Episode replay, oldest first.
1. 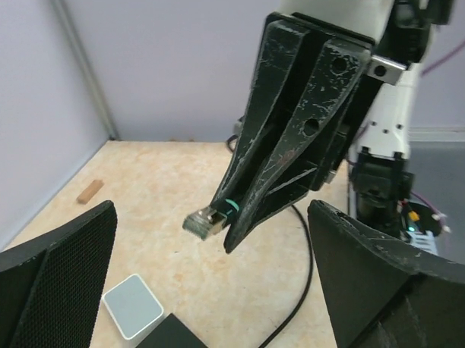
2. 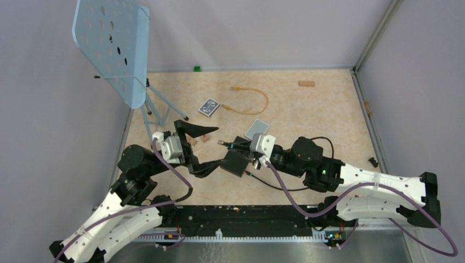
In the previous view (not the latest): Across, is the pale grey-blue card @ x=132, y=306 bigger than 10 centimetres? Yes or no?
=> no
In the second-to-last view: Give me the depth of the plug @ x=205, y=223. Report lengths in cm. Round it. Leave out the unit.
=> 15
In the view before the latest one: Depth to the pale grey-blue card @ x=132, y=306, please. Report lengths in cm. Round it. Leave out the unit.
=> 52
